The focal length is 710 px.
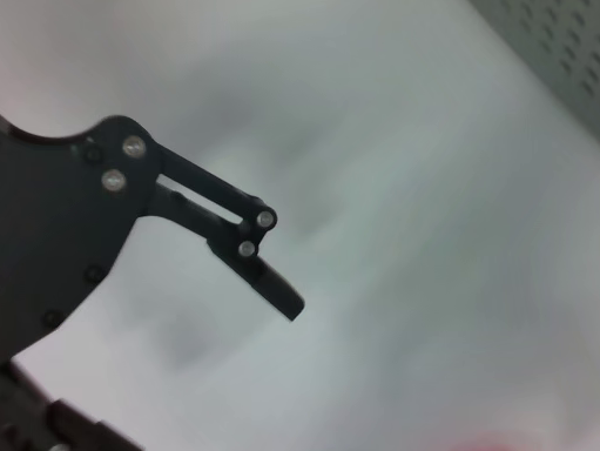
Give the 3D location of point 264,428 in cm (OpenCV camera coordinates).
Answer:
(-1.3, 7.7, 27.1)

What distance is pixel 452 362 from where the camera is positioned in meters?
0.26

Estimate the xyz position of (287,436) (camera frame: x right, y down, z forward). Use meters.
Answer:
(-0.005, 0.080, 0.268)

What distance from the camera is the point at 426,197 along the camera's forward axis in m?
0.28

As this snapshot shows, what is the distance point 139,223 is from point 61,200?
0.521ft

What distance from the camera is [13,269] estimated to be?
147 mm

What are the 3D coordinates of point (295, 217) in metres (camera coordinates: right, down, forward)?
(-0.002, -0.003, 0.288)

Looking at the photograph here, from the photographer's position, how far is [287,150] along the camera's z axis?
296 millimetres

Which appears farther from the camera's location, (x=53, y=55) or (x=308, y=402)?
(x=53, y=55)

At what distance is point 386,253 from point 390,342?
1.36 inches

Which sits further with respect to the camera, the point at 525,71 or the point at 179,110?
the point at 179,110

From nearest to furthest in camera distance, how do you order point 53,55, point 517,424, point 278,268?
1. point 517,424
2. point 278,268
3. point 53,55

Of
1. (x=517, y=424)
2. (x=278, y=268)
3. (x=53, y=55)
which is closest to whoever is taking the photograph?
(x=517, y=424)

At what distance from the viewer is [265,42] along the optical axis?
310mm

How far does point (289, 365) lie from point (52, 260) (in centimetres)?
14.2

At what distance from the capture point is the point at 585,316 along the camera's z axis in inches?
9.91

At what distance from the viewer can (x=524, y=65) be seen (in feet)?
0.91

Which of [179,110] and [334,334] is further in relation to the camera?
[179,110]

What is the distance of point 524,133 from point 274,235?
0.348 ft

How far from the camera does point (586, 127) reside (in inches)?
10.05

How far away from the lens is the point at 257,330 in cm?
28.1

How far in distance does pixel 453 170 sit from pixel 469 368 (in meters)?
0.08

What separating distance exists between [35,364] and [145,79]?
13.0 centimetres
